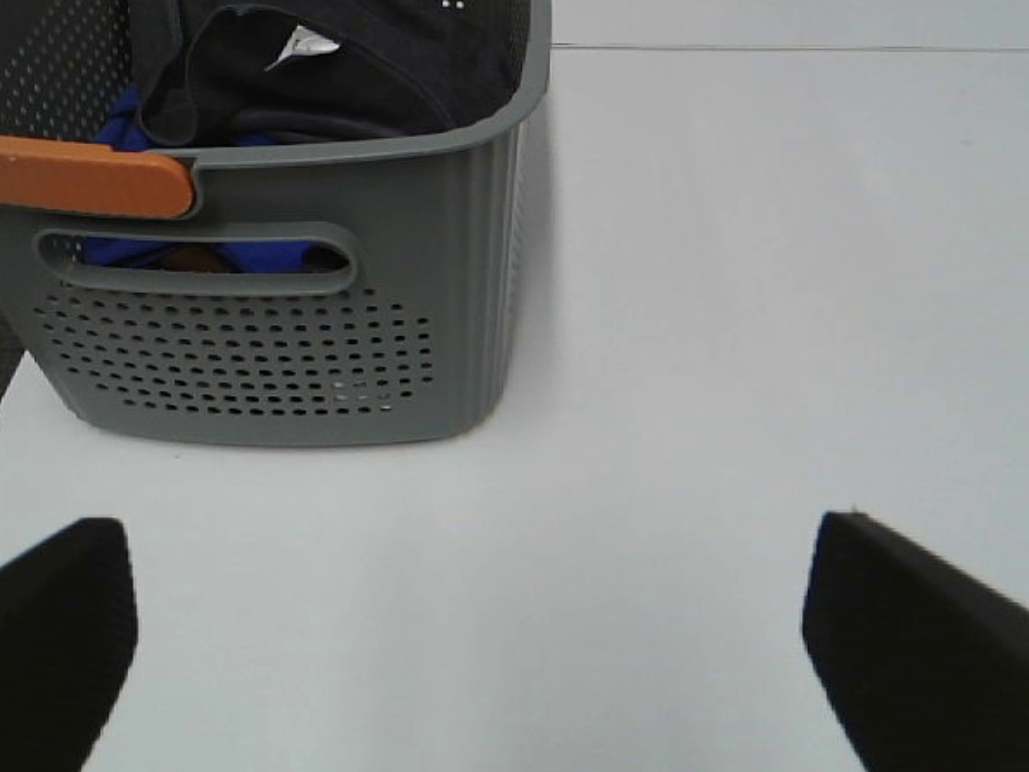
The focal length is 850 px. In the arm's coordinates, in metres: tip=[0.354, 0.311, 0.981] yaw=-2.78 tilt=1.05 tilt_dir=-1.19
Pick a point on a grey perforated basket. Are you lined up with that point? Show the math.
Grey perforated basket: pixel (284, 319)
Spot straight below the gripper: below the image
Gap right in the image ≈ -0.077 m
Gap up in the image ≈ 0.181 m
Image right, in the arm's axes = (cos(yaw), sin(yaw)) = (cos(-2.78), sin(-2.78)) = (-0.935, -0.354)
Image up, in the arm's axes = (-sin(yaw), cos(yaw)) = (0.354, -0.935)
Move = gap right · image right + gap up · image up = -0.077 · (-0.935, -0.354) + 0.181 · (0.354, -0.935) = (0.136, -0.142) m
Goal = tip + move = (0.354, 0.311) + (0.136, -0.142) = (0.490, 0.169) m
Length of the move = √(0.136² + (-0.142)²) = 0.197 m
Lined up (within 0.02 m)? 0.197 ≥ 0.02, so no
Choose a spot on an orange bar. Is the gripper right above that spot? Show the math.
Orange bar: pixel (52, 170)
Spot straight below the gripper: below the image
Gap right in the image ≈ -0.140 m
Gap up in the image ≈ 0.178 m
Image right, in the arm's axes = (cos(yaw), sin(yaw)) = (cos(-2.78), sin(-2.78)) = (-0.935, -0.354)
Image up, in the arm's axes = (-sin(yaw), cos(yaw)) = (0.354, -0.935)
Move = gap right · image right + gap up · image up = -0.140 · (-0.935, -0.354) + 0.178 · (0.354, -0.935) = (0.194, -0.117) m
Goal = tip + move = (0.354, 0.311) + (0.194, -0.117) = (0.548, 0.194) m
Length of the move = √(0.194² + (-0.117)²) = 0.227 m
Lined up (within 0.02 m)? 0.227 ≥ 0.02, so no
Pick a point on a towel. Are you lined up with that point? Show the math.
Towel: pixel (336, 63)
Spot straight below the gripper: below the image
Gap right in the image ≈ -0.072 m
Gap up in the image ≈ 0.358 m
Image right, in the arm's axes = (cos(yaw), sin(yaw)) = (cos(-2.78), sin(-2.78)) = (-0.935, -0.354)
Image up, in the arm's axes = (-sin(yaw), cos(yaw)) = (0.354, -0.935)
Move = gap right · image right + gap up · image up = -0.072 · (-0.935, -0.354) + 0.358 · (0.354, -0.935) = (0.194, -0.309) m
Goal = tip + move = (0.354, 0.311) + (0.194, -0.309) = (0.548, 0.002) m
Length of the move = √(0.194² + (-0.309)²) = 0.365 m
Lined up (within 0.02 m)? 0.365 ≥ 0.02, so no
